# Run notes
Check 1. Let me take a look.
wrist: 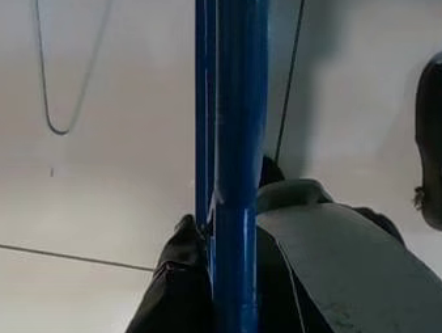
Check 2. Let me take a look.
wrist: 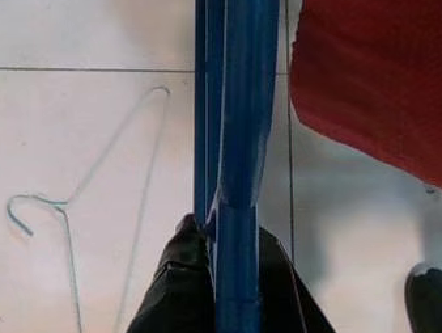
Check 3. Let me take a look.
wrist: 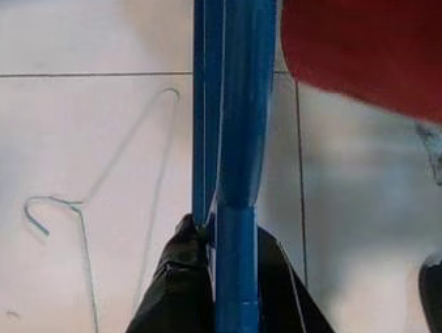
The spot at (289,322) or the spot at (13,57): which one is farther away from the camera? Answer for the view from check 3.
The spot at (13,57) is further away.
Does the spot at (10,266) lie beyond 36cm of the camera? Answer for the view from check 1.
yes
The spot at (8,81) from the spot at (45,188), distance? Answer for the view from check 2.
Around 17.8cm.
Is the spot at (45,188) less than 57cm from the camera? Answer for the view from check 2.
no
